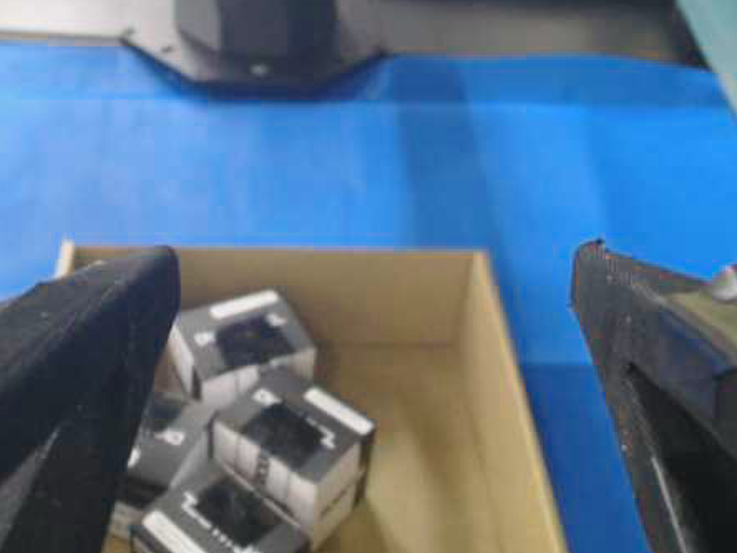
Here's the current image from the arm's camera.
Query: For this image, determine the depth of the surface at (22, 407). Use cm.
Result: It's roughly 10 centimeters from the lens.
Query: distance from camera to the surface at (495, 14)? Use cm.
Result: 96 centimeters from the camera.
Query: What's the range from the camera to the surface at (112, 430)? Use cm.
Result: 13 centimeters, roughly.
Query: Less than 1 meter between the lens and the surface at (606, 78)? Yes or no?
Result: Yes
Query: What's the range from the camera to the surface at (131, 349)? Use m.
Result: 0.13 meters or so.
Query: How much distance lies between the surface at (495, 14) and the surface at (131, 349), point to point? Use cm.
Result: Approximately 88 centimeters.
